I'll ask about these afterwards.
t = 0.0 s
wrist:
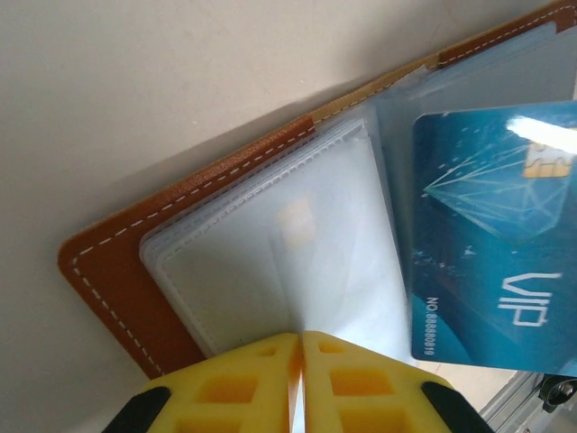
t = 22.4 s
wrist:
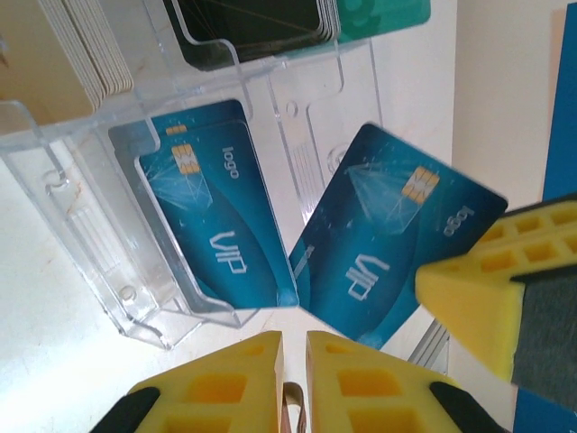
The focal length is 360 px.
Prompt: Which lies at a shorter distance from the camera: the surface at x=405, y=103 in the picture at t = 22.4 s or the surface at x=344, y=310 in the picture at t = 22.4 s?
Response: The surface at x=344, y=310 in the picture at t = 22.4 s

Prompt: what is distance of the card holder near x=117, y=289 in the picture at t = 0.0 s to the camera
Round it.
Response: 7 cm

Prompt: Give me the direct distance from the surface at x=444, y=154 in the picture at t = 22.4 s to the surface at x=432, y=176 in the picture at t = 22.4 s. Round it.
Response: 46 cm

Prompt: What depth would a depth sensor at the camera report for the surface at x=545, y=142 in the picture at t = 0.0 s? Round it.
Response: 7 cm

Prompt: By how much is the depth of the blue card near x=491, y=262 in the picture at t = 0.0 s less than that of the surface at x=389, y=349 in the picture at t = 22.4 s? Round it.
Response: 37 cm

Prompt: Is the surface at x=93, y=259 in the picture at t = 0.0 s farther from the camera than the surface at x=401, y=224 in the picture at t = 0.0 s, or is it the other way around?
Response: The surface at x=401, y=224 in the picture at t = 0.0 s

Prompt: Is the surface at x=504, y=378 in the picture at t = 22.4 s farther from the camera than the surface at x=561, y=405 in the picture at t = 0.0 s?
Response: No

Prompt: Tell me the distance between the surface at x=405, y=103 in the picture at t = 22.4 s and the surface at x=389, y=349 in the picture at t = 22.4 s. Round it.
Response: 31 cm

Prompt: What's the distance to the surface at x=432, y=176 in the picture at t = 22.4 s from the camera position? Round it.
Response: 13 cm

